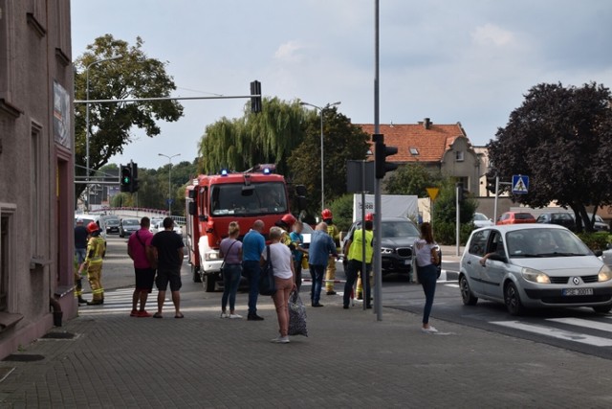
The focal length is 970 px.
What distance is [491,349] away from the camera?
41.0 ft

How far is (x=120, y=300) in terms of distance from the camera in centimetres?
2292

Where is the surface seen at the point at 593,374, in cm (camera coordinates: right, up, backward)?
(303, -178, -1024)

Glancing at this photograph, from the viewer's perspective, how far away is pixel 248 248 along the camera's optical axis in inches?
632

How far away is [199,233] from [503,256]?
398 inches

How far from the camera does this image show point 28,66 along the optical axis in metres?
12.8

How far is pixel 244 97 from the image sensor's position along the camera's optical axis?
3005 centimetres

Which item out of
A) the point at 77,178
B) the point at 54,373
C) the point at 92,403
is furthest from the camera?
the point at 77,178

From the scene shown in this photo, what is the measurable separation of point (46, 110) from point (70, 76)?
255 centimetres

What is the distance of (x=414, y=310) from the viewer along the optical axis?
18.7 meters

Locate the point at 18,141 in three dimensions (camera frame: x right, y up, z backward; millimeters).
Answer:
(-3555, 781, -12016)

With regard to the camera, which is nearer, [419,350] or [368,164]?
[419,350]

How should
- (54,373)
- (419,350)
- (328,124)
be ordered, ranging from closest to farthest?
(54,373), (419,350), (328,124)

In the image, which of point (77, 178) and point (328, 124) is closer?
point (77, 178)

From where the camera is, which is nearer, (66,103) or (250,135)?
(66,103)

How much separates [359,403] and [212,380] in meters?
1.84

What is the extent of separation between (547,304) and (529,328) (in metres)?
1.05

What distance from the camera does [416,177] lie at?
231 ft

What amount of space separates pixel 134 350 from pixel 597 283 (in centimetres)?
800

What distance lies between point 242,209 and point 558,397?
15.3 m

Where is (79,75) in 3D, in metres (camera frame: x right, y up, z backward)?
(-12.30, 7.02, -52.84)

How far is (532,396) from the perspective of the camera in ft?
28.8

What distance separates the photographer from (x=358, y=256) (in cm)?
1867
